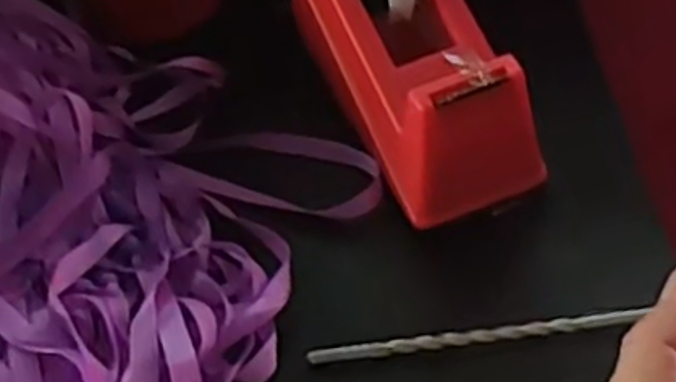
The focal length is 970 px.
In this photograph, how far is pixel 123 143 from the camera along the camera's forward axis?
432 millimetres

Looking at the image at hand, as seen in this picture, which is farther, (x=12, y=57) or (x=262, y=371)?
(x=12, y=57)

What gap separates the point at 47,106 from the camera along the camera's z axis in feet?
1.392

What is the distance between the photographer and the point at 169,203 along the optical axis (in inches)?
16.92

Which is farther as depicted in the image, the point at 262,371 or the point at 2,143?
the point at 2,143

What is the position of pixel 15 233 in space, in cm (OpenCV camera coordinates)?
(-13.2, 1.8, 40.6)

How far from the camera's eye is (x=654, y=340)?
0.806 ft

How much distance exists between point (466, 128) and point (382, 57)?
5.4 cm

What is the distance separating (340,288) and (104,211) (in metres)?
0.104

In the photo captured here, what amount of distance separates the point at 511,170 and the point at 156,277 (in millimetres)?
145

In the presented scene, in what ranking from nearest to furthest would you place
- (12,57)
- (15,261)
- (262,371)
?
1. (262,371)
2. (15,261)
3. (12,57)

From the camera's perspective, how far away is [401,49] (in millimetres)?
401

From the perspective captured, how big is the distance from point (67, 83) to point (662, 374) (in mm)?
304

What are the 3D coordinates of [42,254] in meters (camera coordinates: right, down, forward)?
(-0.120, 0.026, 0.400)

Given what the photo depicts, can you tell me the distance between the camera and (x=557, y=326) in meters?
0.353

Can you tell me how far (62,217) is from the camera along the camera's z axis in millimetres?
406

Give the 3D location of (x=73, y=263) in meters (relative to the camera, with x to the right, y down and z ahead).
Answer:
(-0.103, 0.028, 0.382)

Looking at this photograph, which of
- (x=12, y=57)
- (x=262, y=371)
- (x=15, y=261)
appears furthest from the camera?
(x=12, y=57)

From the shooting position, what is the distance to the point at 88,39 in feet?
1.595

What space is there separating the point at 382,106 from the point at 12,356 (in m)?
0.169

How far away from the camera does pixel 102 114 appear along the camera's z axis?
461 millimetres

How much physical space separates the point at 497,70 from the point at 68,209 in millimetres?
185
